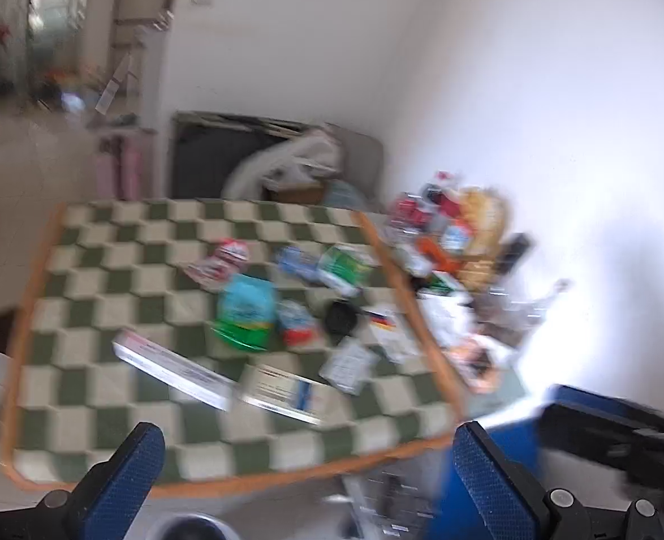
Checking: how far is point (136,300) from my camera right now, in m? 0.580 m
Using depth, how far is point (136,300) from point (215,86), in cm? 89.8 cm
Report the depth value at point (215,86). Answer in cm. 109.3 cm
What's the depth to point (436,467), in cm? 81.4 cm
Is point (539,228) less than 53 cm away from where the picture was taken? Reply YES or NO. NO
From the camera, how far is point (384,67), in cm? 121.3 cm
